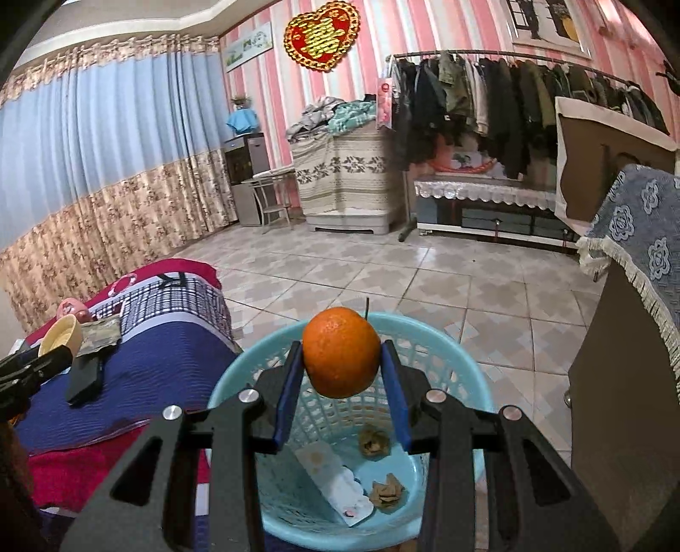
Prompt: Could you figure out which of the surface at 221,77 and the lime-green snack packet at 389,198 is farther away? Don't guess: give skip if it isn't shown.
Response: skip

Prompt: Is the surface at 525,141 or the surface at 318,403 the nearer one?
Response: The surface at 318,403.

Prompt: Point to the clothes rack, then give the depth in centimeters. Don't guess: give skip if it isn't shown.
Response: 510,98, 98 cm

